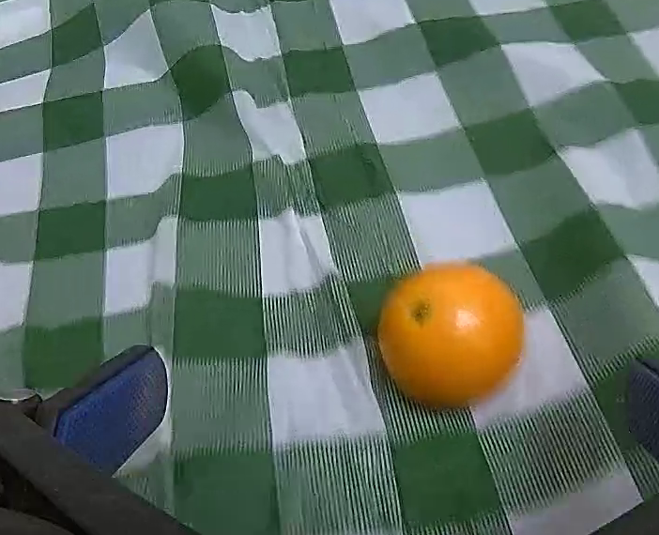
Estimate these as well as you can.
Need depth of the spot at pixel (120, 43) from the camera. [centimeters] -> That's 29.3 cm.
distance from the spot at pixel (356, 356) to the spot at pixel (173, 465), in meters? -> ~0.059 m
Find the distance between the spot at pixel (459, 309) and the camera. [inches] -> It's 6.7 in away.
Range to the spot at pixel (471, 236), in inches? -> Its depth is about 8.7 in.
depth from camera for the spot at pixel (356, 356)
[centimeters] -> Roughly 19.5 cm.
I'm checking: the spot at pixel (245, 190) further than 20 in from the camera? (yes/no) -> no
